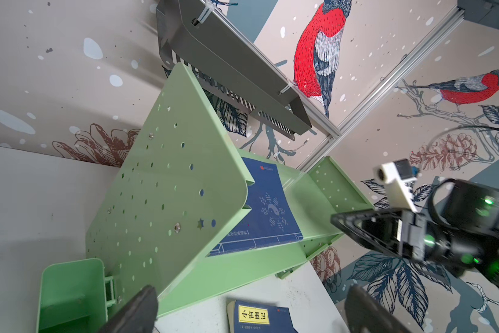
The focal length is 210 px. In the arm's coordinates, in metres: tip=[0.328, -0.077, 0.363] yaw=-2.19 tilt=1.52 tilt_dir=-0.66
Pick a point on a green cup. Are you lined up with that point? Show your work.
Green cup: at (66, 308)
Where the gripper would land if lowered straight down: below the image
Gap right in the image ≈ -0.083 m
Gap up in the image ≈ 0.119 m
Image right, in the arm's axes = (cos(yaw), sin(yaw)) = (cos(-2.19), sin(-2.19)) = (-0.580, -0.814)
Image up, in the arm's axes = (-sin(yaw), cos(yaw)) = (0.814, -0.580)
Move = gap right · image right + gap up · image up = -0.083 · (-0.580, -0.814) + 0.119 · (0.814, -0.580) = (0.145, -0.001) m
Target = tip + move = (0.328, -0.077) + (0.145, -0.001) = (0.473, -0.078) m
Length of the move = √(0.145² + (-0.001)²) = 0.145 m
Lined up (within 0.02 m)? 0.145 ≥ 0.02, so no
